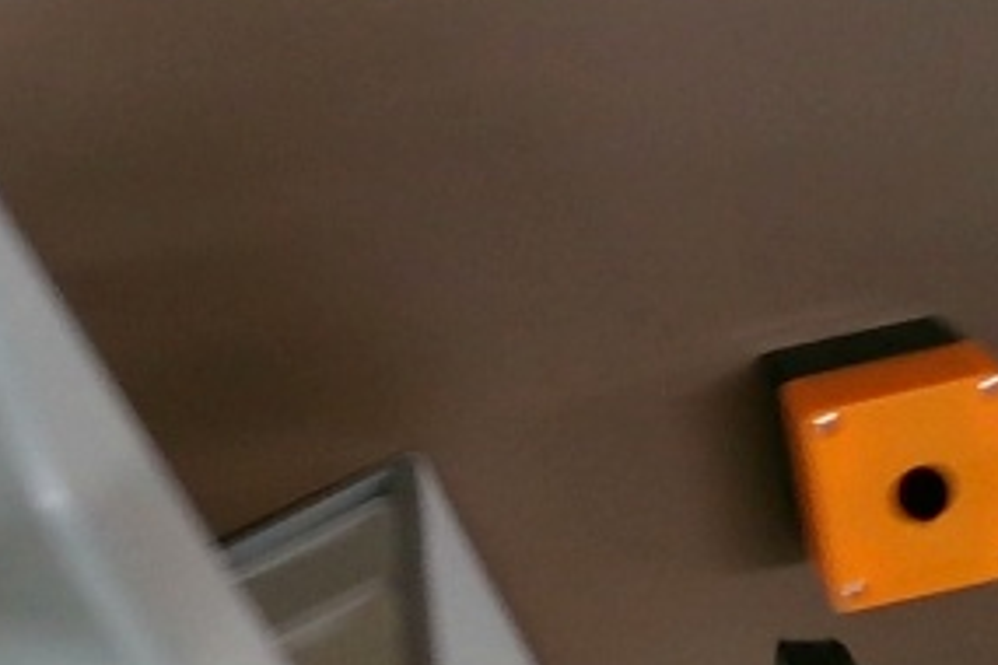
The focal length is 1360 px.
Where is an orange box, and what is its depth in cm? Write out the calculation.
Pixel: (905, 435)
Opposite edges: (881, 330), (940, 589)
Apparent size = √((940 - 881)² + (589 - 330)²) = 266 px
True size ≈ 9.5 cm
Depth = focal length × true size / apparent size = 1360 × 9.5 / 266 = 48.6 cm
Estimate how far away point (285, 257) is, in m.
0.508
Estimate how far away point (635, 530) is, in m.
0.535
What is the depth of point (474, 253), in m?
0.511
